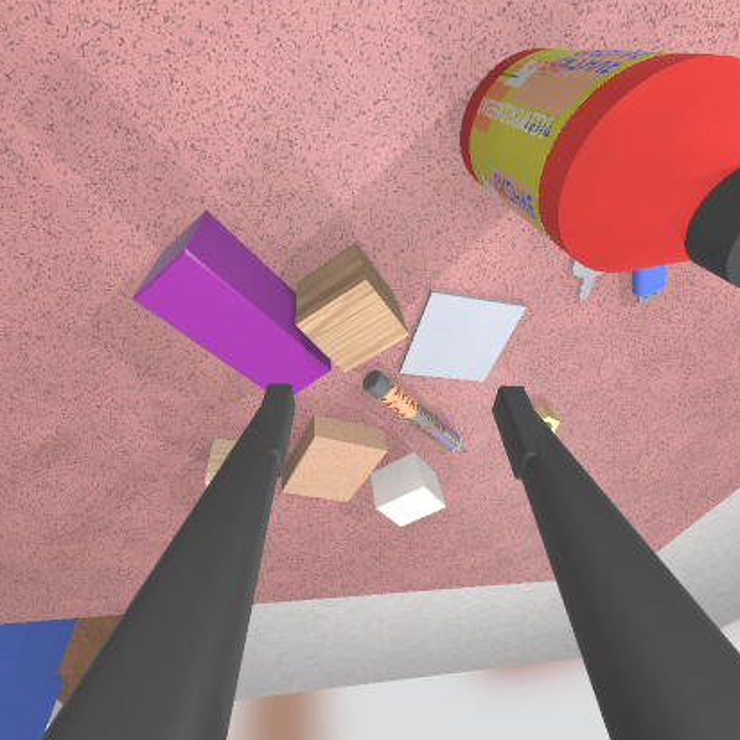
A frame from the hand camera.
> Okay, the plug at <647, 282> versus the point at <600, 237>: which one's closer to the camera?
the point at <600, 237>
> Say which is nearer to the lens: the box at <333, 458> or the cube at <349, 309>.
That would be the cube.
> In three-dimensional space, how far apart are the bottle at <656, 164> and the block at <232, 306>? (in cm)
They're about 16.6 centimetres apart.
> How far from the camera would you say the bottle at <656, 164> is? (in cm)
Roughly 10.1 centimetres from the viewpoint.
